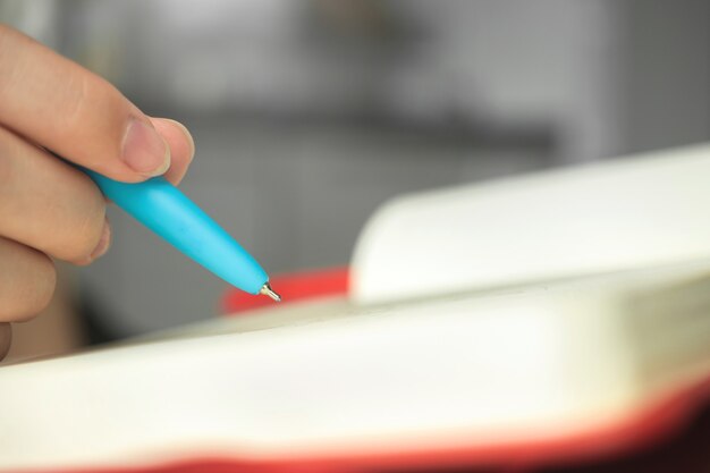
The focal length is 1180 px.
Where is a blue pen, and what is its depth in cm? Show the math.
Location: (188, 229)
Edge pixels: (82, 168), (279, 297)
Apparent size = sqrt((279 - 82)^2 + (297 - 168)^2) = 235 px
Actual size ≈ 5.0 cm
Distance from the camera = focal length * actual size / apparent size = 1180 * 5.0 / 235 = 25.1 cm
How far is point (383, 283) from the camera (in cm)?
32.7
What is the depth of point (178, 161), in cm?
26.1
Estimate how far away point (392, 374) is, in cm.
18.0
